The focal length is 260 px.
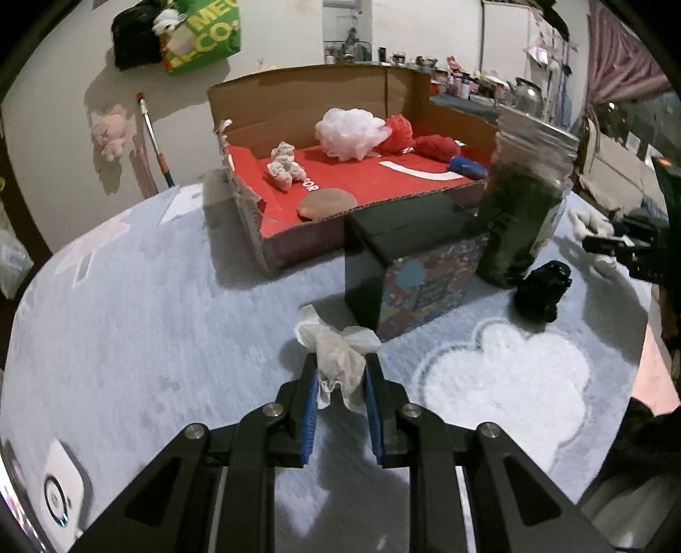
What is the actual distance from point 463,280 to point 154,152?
1.33 m

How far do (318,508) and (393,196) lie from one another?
26.1 cm

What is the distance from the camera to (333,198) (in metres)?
0.23

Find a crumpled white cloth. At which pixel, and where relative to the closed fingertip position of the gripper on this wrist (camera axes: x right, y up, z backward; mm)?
(340, 362), offset (0, 6, 18)

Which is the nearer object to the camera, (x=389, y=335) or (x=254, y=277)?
(x=389, y=335)

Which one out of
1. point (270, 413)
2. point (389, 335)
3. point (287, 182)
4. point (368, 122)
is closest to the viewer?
point (270, 413)

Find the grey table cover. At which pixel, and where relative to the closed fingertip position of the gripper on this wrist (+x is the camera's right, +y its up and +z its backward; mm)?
(127, 340), offset (-162, 1, -16)

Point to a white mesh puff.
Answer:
(350, 131)

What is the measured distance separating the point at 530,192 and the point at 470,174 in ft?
0.67

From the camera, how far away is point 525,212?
5.03 inches

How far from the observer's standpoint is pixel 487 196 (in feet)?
0.49

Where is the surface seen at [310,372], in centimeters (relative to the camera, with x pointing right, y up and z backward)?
(-1.3, -3.1, -10.4)

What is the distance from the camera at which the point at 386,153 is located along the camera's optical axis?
0.34 meters

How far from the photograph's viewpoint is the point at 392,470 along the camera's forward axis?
102 millimetres

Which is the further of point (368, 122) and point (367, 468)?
point (368, 122)

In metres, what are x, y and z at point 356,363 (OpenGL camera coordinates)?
(0.007, -0.031, -0.115)

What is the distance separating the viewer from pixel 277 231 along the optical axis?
15.6 centimetres

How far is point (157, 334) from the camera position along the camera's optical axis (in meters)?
0.15

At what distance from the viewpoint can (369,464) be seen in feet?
0.34

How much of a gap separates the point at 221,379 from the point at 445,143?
0.39 meters
